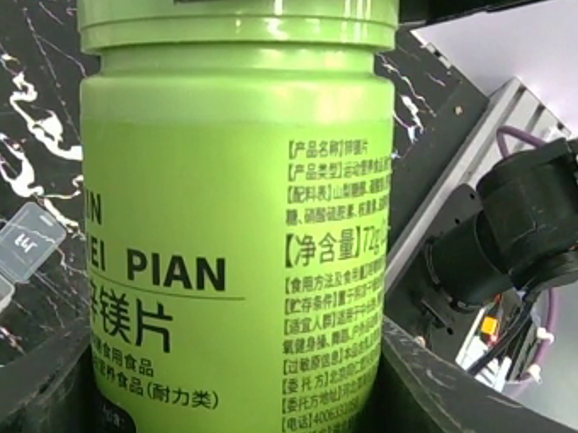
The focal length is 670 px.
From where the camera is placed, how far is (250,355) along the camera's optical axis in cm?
9.0

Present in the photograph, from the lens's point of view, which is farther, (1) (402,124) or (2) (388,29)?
(1) (402,124)

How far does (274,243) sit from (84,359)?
1.64 inches

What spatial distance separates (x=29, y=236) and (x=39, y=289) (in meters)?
0.040

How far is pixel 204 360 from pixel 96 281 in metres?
0.022

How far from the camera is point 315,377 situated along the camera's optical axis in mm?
95

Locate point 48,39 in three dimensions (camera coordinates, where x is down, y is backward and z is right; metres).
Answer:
(-0.126, -0.463, -0.172)

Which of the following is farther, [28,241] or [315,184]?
[28,241]

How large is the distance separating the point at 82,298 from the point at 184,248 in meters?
0.323

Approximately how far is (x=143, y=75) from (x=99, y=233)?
24 millimetres

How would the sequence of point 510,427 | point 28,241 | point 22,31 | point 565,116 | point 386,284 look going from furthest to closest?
point 565,116
point 386,284
point 22,31
point 28,241
point 510,427

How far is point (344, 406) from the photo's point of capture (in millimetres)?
100

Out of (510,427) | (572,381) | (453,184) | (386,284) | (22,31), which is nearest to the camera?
(510,427)

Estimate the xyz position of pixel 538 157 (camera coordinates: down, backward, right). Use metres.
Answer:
(-0.038, -0.436, 0.159)

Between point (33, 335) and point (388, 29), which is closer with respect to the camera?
point (388, 29)

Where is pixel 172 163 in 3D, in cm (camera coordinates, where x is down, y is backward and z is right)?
(-0.7, -8.5, -1.5)

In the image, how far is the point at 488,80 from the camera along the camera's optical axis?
0.762m

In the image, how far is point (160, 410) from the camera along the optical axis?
0.094m

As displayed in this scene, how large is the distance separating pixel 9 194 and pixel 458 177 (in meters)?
0.398

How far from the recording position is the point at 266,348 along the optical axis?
3.57 inches

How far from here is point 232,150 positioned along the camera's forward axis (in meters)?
0.084

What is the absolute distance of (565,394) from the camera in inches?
21.93

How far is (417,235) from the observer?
1.825 feet
